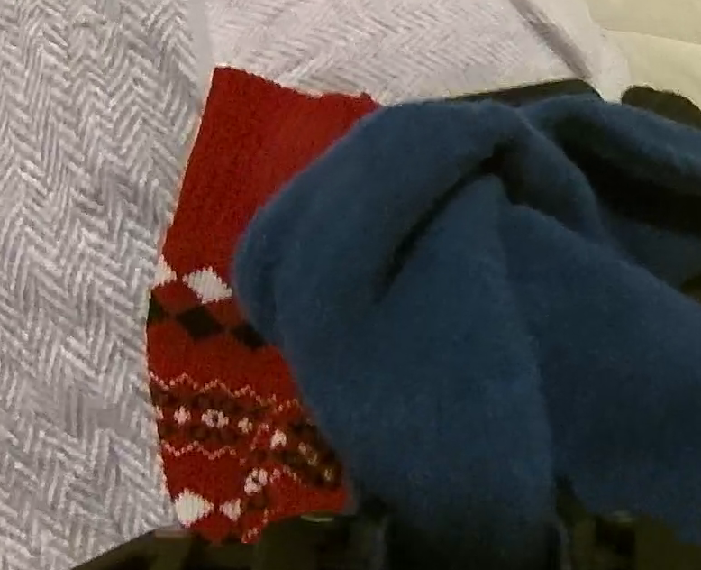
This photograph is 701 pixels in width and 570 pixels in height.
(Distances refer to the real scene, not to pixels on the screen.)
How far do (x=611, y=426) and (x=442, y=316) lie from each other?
0.154 feet

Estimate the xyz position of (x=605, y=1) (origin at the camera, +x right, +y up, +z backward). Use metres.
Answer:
(0.154, 0.183, -0.382)

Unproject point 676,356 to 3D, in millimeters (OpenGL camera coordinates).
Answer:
(73, -16, -140)

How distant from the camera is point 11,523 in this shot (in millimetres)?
230

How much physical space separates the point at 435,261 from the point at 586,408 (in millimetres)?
46

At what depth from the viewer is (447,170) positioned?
0.155 m

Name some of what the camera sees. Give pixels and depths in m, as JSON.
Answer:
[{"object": "blue fleece", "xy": [493, 309], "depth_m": 0.133}]

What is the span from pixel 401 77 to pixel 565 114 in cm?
9.3

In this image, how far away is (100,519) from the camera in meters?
0.240

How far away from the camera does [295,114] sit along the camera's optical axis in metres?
0.263

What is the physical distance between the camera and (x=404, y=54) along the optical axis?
291 millimetres

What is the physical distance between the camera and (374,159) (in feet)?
0.503

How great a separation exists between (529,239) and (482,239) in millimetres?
12

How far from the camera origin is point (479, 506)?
113 mm

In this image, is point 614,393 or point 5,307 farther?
point 5,307

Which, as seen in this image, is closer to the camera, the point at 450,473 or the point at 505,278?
the point at 450,473

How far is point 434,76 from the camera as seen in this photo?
299 mm

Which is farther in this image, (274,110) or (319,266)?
(274,110)
